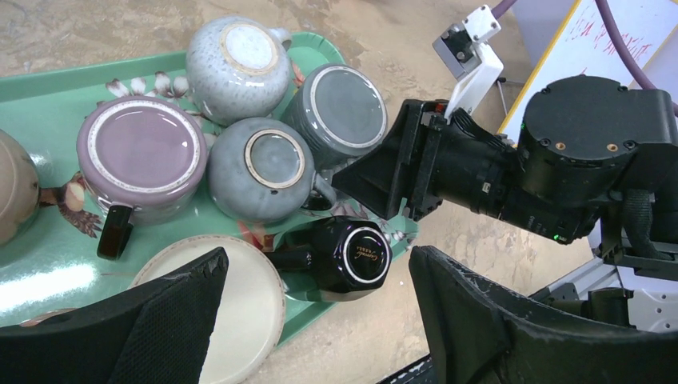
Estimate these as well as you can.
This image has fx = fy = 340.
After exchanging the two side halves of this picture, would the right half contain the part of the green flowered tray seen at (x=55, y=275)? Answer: yes
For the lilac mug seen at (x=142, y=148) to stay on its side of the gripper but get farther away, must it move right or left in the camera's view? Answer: left
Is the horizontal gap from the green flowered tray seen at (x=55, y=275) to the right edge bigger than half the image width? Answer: yes
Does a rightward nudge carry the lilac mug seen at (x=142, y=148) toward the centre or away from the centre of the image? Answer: toward the centre
